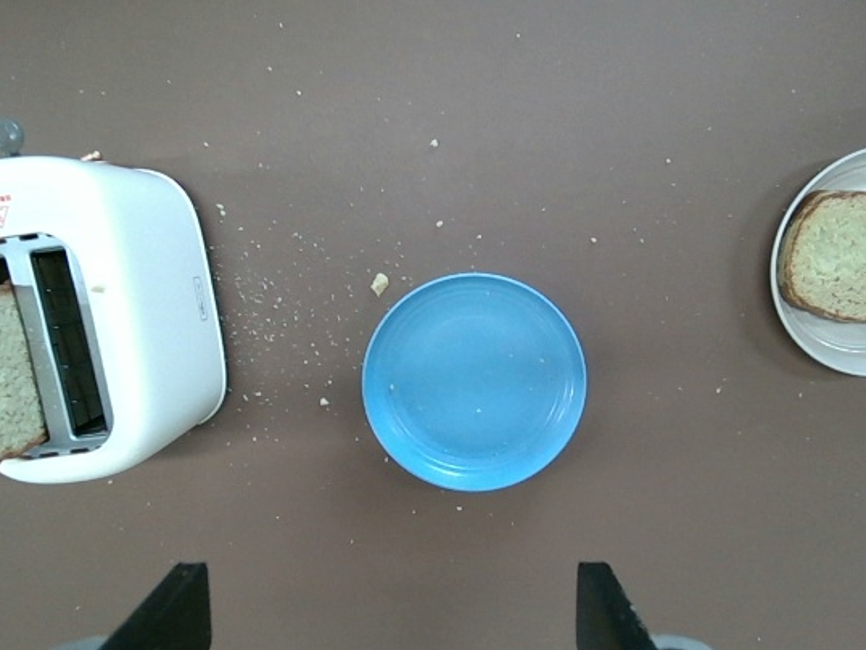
[request] If I put my fingers on the right side of the toaster seen at (95, 240), from the camera's view, are they between the toaster seen at (95, 240) and the top bread slice seen at (860, 259)?
[reply] yes
[request] Suppose a sheet of paper hides the photo's right half. Would most of the top bread slice seen at (860, 259) be hidden?
[reply] yes
